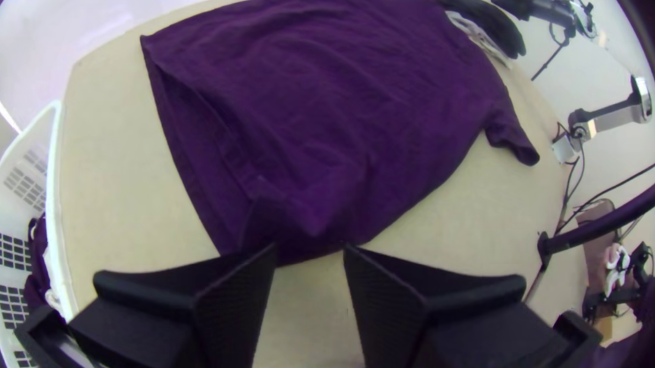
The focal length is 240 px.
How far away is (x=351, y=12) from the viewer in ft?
1.266

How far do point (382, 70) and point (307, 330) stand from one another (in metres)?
0.338

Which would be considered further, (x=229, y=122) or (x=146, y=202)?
(x=229, y=122)

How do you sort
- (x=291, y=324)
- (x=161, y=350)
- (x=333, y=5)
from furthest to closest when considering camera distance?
(x=333, y=5)
(x=291, y=324)
(x=161, y=350)

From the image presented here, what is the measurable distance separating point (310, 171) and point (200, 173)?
10.7cm

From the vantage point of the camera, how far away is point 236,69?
10.55 inches

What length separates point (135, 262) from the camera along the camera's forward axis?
0.162m

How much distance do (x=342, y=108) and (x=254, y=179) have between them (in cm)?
13.2

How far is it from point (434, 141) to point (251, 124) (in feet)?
0.721

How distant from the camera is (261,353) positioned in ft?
0.522

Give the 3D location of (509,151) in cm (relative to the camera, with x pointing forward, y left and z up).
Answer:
(33.4, -32.4, 5.9)

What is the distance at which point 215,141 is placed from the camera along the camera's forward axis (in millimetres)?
224

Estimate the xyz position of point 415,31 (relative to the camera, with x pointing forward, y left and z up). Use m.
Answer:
(0.409, -0.191, 0.321)

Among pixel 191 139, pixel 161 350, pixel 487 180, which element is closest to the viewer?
pixel 161 350

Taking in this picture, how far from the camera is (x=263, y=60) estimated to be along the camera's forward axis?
283 mm

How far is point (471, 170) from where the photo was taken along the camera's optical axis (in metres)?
0.288

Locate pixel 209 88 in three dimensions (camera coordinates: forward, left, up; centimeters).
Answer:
(24.5, 13.8, 11.5)

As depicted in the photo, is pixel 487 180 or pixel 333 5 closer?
pixel 487 180

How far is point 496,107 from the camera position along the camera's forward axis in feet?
1.070

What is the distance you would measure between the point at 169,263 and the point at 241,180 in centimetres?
10.3

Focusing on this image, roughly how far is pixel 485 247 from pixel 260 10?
1.648 feet

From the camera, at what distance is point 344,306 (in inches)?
7.48
